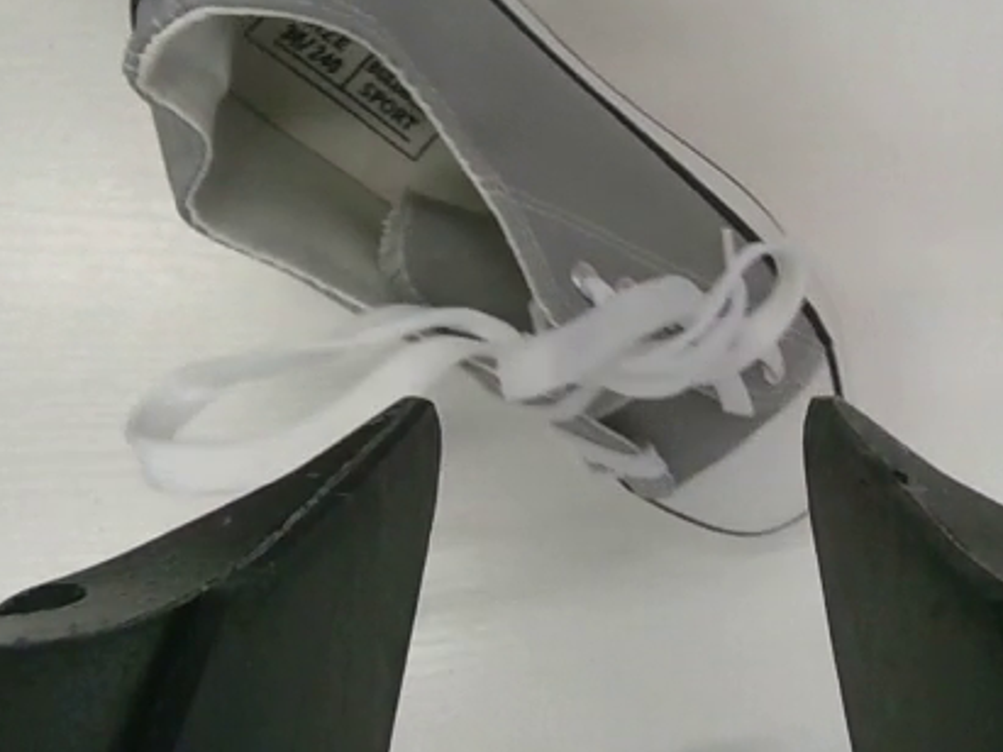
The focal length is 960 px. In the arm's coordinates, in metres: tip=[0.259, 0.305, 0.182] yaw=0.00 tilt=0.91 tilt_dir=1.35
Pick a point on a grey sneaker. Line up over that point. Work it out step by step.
Grey sneaker: at (533, 282)
Spot straight below the gripper: (485, 361)
Offset right in the picture ≈ -0.005 m (as if seen from straight overhead; perspective puts the point's pixel right of the landing spot)
Offset up in the picture ≈ 0.023 m
Picture right, in the arm's axes = (cos(yaw), sin(yaw)) = (cos(0.00), sin(0.00)) = (1.000, 0.000)
Picture up, in the arm's axes = (-sin(yaw), cos(yaw)) = (0.000, 1.000)
Move = offset right × picture right + offset up × picture up = -0.005 × (1.000, 0.000) + 0.023 × (0.000, 1.000) = (-0.005, 0.023) m
Target = tip + move = (0.259, 0.305) + (-0.005, 0.023) = (0.254, 0.328) m
Distance to move = √((-0.005)² + 0.023²) = 0.024 m
Lined up before moving (within 0.02 m)? 0.024 ≥ 0.02, so no
